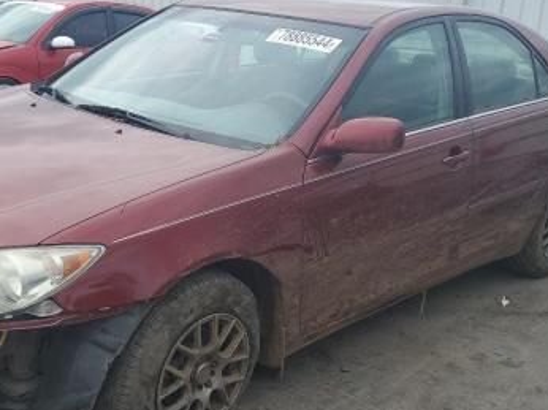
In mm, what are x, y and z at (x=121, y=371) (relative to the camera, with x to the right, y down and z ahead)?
(-519, 565, 2706)

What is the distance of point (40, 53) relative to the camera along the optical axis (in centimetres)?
837

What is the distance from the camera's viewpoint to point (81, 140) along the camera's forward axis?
10.6ft

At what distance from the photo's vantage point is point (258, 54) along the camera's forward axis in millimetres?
3741

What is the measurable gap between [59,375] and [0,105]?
166cm

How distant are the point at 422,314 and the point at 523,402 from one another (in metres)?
0.99

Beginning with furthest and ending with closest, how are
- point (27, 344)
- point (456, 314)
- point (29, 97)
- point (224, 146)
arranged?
point (456, 314) > point (29, 97) > point (224, 146) > point (27, 344)

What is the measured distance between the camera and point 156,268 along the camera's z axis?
2.68 m

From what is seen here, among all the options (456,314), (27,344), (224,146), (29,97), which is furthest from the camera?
(456,314)

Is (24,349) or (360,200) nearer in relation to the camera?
(24,349)

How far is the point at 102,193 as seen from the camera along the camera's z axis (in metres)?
2.72

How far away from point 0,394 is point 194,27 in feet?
7.17

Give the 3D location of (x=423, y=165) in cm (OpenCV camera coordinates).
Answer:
(69, -18, 381)

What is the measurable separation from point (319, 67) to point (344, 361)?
142cm

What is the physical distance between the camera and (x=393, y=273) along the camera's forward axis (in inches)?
149

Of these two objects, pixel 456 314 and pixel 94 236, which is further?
pixel 456 314

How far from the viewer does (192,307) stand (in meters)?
2.85

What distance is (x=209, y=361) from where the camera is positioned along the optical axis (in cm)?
303

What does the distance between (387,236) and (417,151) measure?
0.43 m

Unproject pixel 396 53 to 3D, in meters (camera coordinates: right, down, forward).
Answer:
(0.56, -0.70, 3.80)

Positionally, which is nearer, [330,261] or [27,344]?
[27,344]

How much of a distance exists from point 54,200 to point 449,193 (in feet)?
6.79

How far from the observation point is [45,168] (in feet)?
9.59
